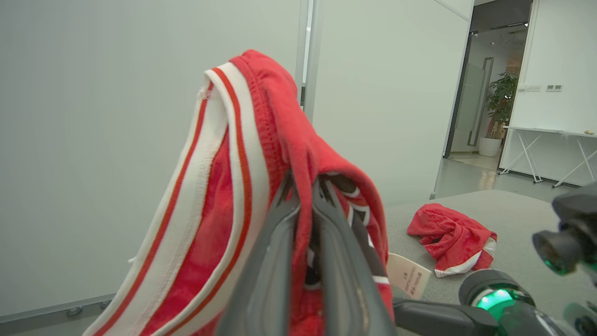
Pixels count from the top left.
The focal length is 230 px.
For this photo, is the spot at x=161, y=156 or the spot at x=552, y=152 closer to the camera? the spot at x=161, y=156
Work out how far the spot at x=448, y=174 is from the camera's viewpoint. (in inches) 120.5 inches
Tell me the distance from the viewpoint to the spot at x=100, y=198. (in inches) 23.1 inches
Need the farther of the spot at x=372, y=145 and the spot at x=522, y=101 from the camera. the spot at x=522, y=101
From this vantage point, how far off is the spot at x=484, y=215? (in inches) 29.1 inches
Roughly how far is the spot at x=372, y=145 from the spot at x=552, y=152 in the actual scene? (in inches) 139.8 inches
